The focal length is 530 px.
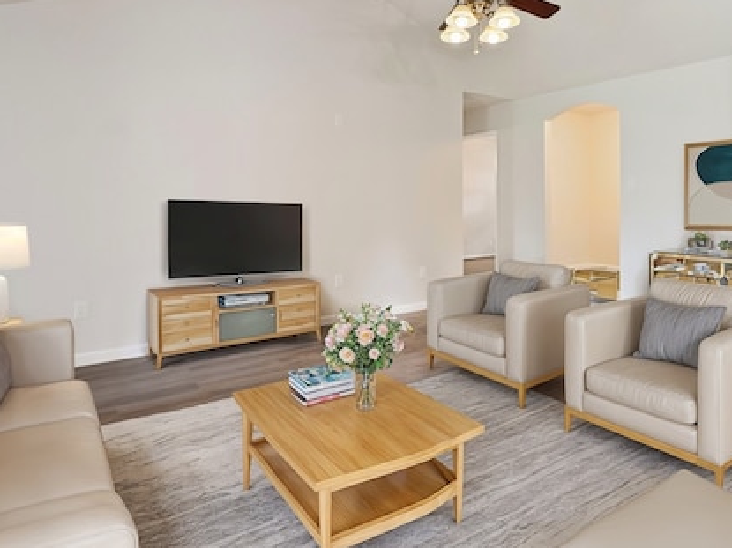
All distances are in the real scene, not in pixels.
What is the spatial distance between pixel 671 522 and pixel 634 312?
1.76 meters

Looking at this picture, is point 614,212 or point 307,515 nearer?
point 307,515

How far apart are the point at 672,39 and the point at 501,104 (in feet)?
8.89

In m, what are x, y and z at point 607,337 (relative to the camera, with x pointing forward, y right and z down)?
(2.84, 1.34, 0.35)

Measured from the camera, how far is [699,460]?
230 centimetres

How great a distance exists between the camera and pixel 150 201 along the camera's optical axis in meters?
4.69

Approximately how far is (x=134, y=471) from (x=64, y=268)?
2.27 metres

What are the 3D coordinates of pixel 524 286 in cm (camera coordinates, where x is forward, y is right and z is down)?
(372, 114, 8)

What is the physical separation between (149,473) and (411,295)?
391 cm

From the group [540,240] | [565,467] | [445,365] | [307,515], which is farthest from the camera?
[540,240]

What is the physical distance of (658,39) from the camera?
4.68 meters

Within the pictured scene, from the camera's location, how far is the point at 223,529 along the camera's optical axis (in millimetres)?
2288

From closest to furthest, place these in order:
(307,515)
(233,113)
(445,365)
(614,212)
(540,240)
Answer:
1. (307,515)
2. (445,365)
3. (233,113)
4. (540,240)
5. (614,212)

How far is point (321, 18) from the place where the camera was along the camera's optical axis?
17.5ft

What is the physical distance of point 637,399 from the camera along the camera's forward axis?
8.22 ft

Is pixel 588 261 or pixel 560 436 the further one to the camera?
pixel 588 261

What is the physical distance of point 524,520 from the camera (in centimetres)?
220

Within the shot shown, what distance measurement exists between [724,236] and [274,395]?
14.7 ft

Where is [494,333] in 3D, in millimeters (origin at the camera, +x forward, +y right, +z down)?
(3446, 854, 389)

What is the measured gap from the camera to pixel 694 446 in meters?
2.32

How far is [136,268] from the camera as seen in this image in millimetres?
4685

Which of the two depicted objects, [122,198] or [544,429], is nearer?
[544,429]

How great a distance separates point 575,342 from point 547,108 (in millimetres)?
4531
